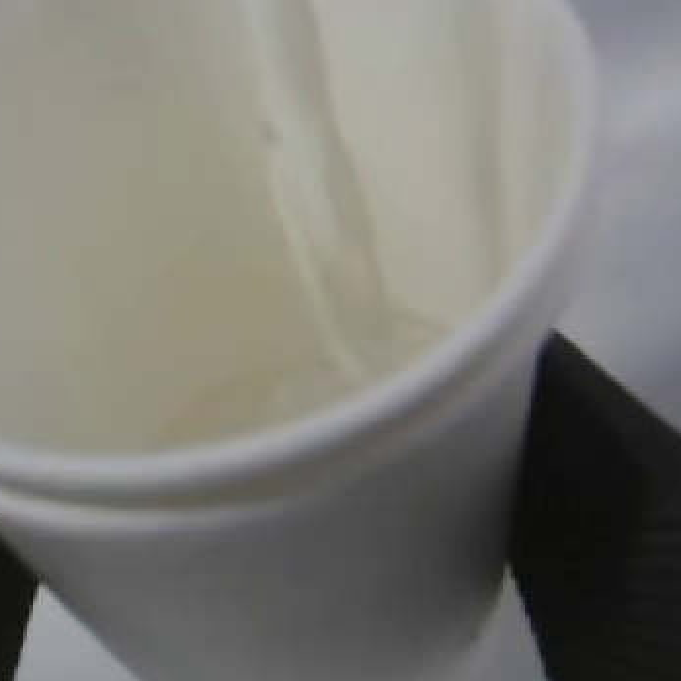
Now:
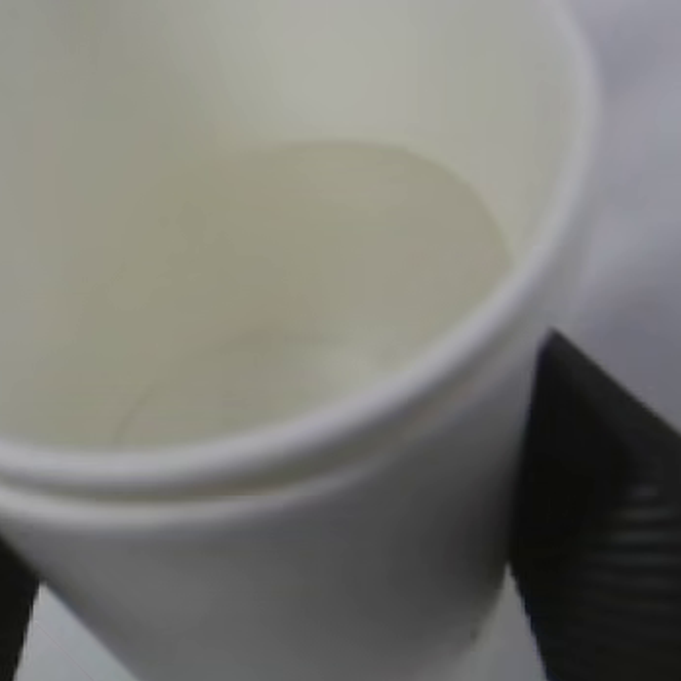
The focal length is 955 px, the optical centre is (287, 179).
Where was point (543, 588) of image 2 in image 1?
on the gripper
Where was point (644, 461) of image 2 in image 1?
on the gripper
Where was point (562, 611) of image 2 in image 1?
on the gripper
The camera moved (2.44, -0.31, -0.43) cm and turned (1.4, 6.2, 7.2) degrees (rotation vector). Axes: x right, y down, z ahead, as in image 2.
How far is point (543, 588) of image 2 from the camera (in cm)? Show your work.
In image 1: it moves with the camera, so can't triangulate
Estimated depth ≈ 10.3 cm
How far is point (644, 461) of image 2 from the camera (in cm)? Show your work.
In image 1: it moves with the camera, so can't triangulate
Estimated depth ≈ 8.5 cm
